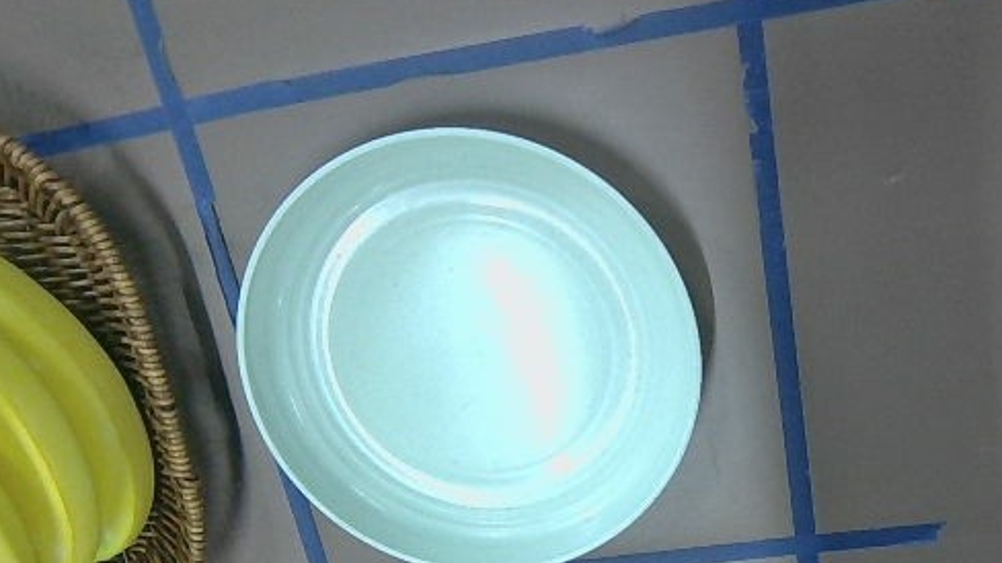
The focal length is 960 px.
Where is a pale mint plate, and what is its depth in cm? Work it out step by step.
Pixel: (469, 342)
Endpoints: (302, 183), (635, 516)
Apparent size = √((635 - 302)² + (516 - 183)²) = 471 px
Physical size ≈ 19.5 cm
Distance = focal length · physical size / apparent size = 960 · 19.5 / 471 = 39.7 cm
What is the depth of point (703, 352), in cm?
41.9
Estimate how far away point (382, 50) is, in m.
0.383
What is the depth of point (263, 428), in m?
0.419
